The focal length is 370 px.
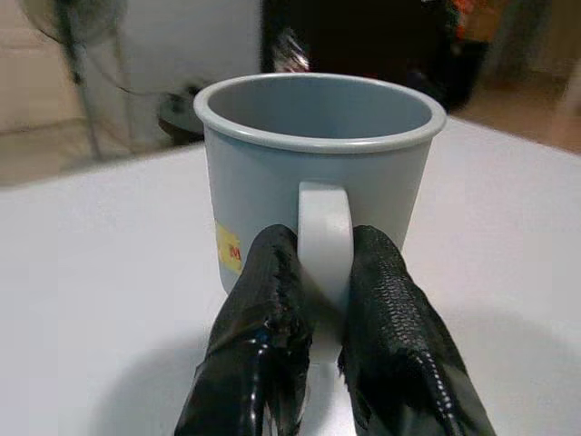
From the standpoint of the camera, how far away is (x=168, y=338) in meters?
0.205

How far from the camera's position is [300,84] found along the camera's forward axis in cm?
15.4

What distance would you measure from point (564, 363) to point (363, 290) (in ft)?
0.670

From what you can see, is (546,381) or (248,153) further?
(546,381)

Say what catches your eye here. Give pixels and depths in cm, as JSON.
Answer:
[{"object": "mug", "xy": [317, 182], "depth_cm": 9.4}]

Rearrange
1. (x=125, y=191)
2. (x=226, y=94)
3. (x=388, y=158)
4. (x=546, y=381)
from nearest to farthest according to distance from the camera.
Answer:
(x=388, y=158)
(x=226, y=94)
(x=546, y=381)
(x=125, y=191)

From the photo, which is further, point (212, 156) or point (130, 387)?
point (130, 387)

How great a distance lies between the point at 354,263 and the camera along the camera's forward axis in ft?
0.256

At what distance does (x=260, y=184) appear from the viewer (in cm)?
10.3

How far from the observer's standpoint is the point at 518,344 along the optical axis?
0.213 m

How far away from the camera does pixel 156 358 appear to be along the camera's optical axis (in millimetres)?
195

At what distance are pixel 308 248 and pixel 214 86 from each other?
8.2 cm

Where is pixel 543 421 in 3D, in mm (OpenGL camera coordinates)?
(120, -100, -176)

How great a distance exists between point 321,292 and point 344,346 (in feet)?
0.040

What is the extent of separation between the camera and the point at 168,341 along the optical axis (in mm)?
204

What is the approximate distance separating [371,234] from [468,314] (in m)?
0.182

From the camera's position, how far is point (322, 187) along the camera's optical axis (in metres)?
0.092

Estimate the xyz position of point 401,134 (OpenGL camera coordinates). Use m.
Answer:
(0.028, 0.020, -0.096)
